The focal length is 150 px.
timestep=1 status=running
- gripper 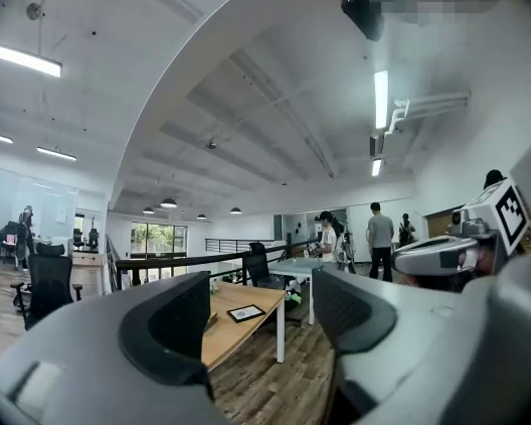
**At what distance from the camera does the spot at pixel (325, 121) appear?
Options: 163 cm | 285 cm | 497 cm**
285 cm

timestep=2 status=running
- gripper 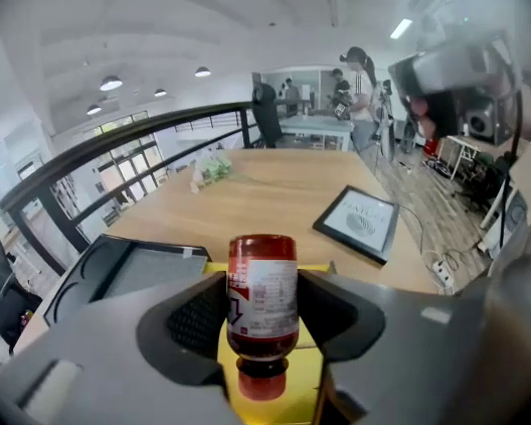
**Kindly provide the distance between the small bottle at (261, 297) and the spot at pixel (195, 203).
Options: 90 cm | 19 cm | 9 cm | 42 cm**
42 cm

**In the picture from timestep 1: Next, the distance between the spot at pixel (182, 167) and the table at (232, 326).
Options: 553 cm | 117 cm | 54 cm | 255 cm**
553 cm

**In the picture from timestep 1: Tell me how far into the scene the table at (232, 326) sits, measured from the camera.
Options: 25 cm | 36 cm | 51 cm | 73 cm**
73 cm

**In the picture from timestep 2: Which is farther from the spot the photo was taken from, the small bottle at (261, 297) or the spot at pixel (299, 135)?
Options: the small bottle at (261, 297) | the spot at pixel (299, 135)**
the spot at pixel (299, 135)

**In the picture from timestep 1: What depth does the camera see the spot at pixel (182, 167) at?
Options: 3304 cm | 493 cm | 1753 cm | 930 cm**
493 cm

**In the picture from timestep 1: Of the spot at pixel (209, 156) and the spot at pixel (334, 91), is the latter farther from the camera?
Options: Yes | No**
No

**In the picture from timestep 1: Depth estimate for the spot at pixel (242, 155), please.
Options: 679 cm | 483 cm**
483 cm

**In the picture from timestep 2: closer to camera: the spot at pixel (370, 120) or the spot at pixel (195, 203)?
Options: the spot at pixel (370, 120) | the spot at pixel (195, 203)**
the spot at pixel (195, 203)

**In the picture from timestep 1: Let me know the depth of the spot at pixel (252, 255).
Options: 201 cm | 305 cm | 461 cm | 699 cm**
201 cm

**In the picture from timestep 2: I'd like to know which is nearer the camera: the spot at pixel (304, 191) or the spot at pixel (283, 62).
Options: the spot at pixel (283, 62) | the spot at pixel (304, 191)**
the spot at pixel (304, 191)

